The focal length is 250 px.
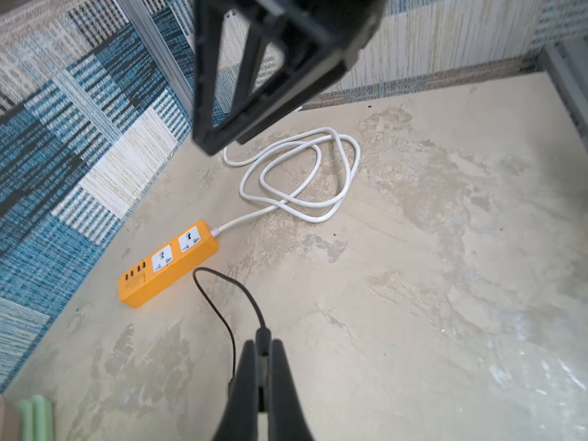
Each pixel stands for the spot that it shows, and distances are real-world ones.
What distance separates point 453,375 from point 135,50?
2.508ft

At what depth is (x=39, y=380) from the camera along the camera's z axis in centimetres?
32.8

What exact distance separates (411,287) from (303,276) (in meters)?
0.116

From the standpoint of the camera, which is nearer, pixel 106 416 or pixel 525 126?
pixel 106 416

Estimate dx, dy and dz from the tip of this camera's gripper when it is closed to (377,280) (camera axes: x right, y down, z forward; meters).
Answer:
(0.101, 0.014, 0.191)

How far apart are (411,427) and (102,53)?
28.81 inches

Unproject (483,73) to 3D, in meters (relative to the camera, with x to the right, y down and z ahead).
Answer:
(0.327, -0.242, 0.468)

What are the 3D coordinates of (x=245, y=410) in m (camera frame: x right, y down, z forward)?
(-0.012, 0.043, 0.060)

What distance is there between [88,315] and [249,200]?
0.318m

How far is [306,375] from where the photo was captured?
0.251 m

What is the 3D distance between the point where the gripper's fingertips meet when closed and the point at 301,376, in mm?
183

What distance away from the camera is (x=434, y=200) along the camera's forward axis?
0.325m

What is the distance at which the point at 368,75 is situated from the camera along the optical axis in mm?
517

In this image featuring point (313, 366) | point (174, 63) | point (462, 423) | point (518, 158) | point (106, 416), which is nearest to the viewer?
point (462, 423)

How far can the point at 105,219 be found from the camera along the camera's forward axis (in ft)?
1.595

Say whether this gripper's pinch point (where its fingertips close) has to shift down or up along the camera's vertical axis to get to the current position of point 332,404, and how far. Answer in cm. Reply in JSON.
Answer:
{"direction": "down", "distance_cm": 10.7}

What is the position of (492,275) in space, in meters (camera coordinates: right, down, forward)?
(0.188, 0.048, 0.263)

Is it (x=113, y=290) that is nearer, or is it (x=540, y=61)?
(x=113, y=290)

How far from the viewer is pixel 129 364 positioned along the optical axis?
306mm

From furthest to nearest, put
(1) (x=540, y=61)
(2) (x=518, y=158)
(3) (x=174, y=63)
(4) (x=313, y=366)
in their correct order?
(3) (x=174, y=63) → (1) (x=540, y=61) → (2) (x=518, y=158) → (4) (x=313, y=366)

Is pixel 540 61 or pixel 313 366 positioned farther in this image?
pixel 540 61

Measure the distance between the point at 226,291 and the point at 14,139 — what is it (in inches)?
16.88

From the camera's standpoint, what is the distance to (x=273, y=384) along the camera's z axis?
0.073 m

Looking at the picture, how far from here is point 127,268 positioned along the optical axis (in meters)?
0.410

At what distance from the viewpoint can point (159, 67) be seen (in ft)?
1.911

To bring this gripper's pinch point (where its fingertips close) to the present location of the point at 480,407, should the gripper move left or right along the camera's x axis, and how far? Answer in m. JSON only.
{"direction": "right", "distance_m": 0.152}

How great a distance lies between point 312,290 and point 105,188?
18.99 inches
